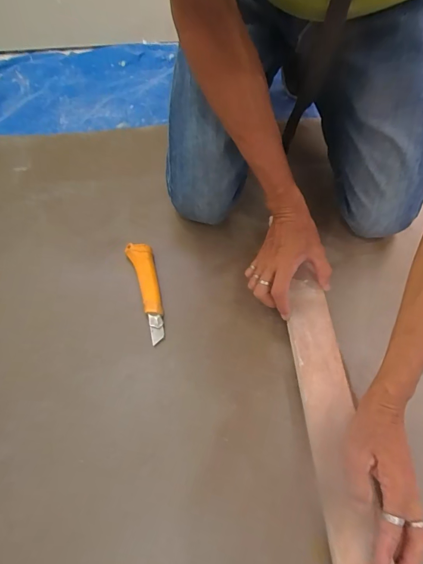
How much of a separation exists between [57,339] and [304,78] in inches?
19.96

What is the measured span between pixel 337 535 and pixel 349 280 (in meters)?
0.326

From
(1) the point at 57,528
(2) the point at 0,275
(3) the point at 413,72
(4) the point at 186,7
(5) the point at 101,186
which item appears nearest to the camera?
(4) the point at 186,7

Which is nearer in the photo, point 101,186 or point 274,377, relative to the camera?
point 274,377

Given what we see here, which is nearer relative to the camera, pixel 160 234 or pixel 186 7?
pixel 186 7

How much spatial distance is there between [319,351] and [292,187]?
22.0 cm

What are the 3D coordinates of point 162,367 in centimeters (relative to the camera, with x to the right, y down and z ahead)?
(-6.7, 11.7, 44.3)

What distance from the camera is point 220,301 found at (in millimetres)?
500

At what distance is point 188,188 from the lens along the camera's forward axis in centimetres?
49.1

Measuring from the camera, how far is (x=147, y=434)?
0.408 m

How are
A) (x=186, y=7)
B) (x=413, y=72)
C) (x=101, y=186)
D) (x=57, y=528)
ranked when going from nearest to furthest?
(x=186, y=7), (x=57, y=528), (x=413, y=72), (x=101, y=186)

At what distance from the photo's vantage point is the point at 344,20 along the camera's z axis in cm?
38.2

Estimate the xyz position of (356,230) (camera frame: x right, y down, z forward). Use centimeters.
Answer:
(23.8, -8.6, 53.8)

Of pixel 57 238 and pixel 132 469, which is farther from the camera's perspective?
pixel 57 238

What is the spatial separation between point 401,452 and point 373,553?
10.2cm

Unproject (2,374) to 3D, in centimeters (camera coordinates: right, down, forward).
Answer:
(-29.0, 12.8, 45.3)

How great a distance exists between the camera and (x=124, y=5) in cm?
98.8

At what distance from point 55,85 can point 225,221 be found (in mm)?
603

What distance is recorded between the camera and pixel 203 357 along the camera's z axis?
0.452m

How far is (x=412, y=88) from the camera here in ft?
1.338

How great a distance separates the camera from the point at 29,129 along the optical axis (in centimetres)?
72.1

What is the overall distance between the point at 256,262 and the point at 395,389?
234 mm

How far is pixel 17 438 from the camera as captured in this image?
1.317 ft
